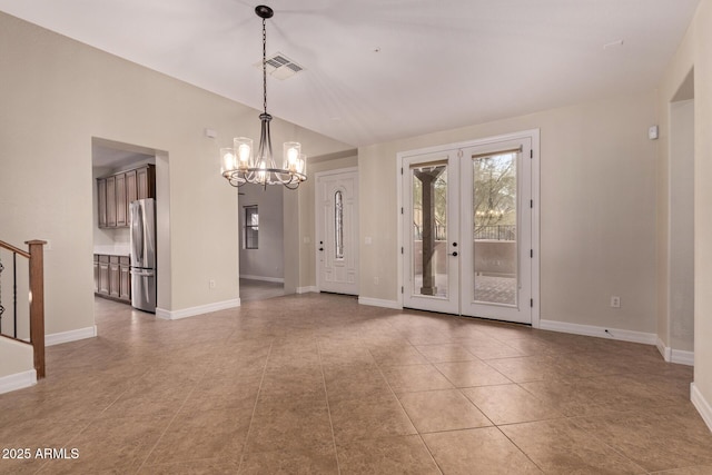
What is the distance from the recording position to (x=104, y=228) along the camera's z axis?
288 inches

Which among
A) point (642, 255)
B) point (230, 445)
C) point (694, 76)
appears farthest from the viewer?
point (642, 255)

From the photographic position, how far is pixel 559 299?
13.8 feet

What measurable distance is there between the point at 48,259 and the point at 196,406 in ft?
9.49

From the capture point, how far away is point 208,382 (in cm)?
279

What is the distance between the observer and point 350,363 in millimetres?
3193

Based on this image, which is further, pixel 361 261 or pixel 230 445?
pixel 361 261

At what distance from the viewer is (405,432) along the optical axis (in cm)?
207

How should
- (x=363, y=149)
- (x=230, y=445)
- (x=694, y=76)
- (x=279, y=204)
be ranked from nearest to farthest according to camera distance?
(x=230, y=445) → (x=694, y=76) → (x=363, y=149) → (x=279, y=204)

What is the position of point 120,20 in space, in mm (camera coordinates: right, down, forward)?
(-1711, -1577, 2447)

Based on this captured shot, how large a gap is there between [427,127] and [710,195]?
3272 millimetres

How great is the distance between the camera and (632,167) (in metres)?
3.71

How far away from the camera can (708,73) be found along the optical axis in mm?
2133

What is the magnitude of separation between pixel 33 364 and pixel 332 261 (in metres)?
4.84

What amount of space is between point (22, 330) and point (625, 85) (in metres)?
6.86

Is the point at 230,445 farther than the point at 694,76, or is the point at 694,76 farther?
the point at 694,76

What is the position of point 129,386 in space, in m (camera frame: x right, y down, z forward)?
(-1.83, 1.21, 2.72)

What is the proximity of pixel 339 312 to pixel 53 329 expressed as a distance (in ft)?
11.6

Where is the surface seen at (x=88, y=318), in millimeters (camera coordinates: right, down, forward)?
(-3266, 991, 4109)

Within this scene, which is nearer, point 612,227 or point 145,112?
point 612,227

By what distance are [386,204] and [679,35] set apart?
377 centimetres

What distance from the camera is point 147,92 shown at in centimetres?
457

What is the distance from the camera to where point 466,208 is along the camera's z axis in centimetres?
482
